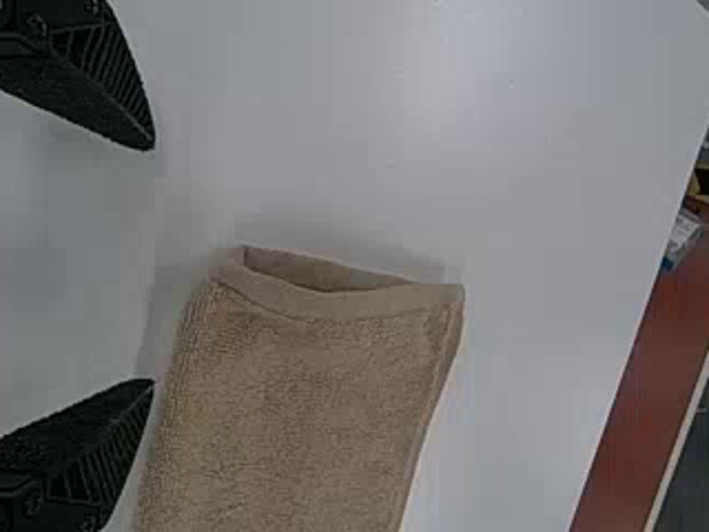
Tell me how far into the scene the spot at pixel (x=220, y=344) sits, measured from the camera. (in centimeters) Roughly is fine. It's roughly 22 centimeters from the lens.
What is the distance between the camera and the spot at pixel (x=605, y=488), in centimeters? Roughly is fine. The depth is 230 centimeters.
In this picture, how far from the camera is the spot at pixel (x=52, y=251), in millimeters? 189 millimeters from the camera.
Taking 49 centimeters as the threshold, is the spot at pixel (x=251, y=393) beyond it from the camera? no
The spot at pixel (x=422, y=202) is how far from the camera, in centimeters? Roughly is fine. 27 centimeters from the camera.
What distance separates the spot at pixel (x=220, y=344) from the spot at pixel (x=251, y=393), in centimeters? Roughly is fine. The distance is about 3 centimeters.
